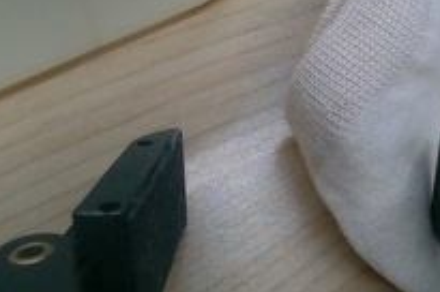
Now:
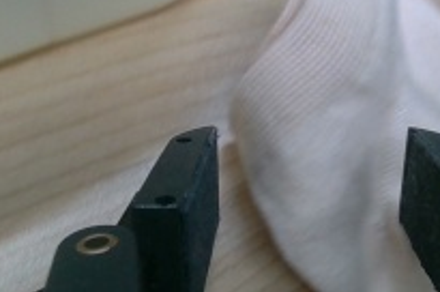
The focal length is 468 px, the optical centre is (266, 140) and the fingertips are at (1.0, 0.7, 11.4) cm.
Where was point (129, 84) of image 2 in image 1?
[174, 82]
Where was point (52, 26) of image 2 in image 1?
[95, 31]
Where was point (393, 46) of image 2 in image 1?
out of view
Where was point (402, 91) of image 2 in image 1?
out of view
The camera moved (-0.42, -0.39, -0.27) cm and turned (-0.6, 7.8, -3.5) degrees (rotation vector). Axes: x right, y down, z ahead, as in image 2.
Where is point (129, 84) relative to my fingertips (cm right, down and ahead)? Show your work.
Match in image 1: (174, 82)
Lens distortion: small
With the camera's turn undone = (174, 82) rotated by (0.6, -7.8, 3.5) degrees = (110, 67)
Disparity in x = 110 - 129 = -19 px
Pixels from centre = 110 - 266 = -156 px
Depth = (focal length * move right - pixels from centre * move ahead) / disparity = (468 * (-0.42) - (-156) * (-0.27)) / (-19) = (-196.56 - 42.12) / (-19) = -238.68 / (-19) = 12.6 cm
Right of the camera = (x - centre x) * depth / focal length = (129 - 266) * 12.6 / 468 = -3.7 cm
Down from the camera = (y - centre y) * depth / focal length = (84 - 140) * 12.6 / 468 = -1.5 cm
From the fingertips = (right, down, depth) - fingertips = (-3.7, -1.5, 12.6) - (1.0, 0.7, 11.4) = (-4.7, -2.2, 1.2) cm
Between the fingers? no
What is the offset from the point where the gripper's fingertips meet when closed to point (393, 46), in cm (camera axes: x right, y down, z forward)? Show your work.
Match in image 1: out of view, so can't triangulate
Estimated depth ≈ 10.0 cm
Right of the camera = (x - centre x) * depth / focal length = (393 - 266) * 10.0 / 468 = 2.7 cm
Down from the camera = (y - centre y) * depth / focal length = (46 - 140) * 10.0 / 468 = -2.0 cm
From the fingertips = (right, down, depth) - fingertips = (2.7, -2.0, 10.0) - (1.0, 0.7, 11.4) = (1.7, -2.7, -1.4) cm
Between the fingers? no
